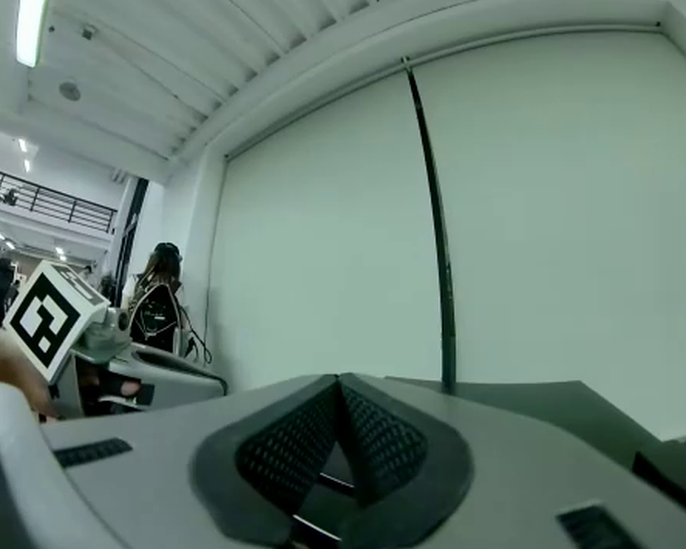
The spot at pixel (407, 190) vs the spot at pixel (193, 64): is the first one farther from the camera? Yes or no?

No

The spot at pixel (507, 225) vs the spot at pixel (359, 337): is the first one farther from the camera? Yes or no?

No

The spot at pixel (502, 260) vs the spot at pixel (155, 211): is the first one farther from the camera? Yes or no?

No

